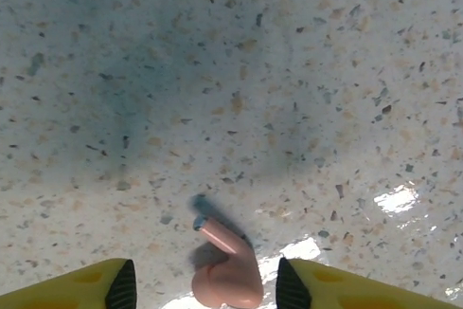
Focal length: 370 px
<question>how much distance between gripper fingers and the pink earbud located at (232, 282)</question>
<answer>2.4cm</answer>
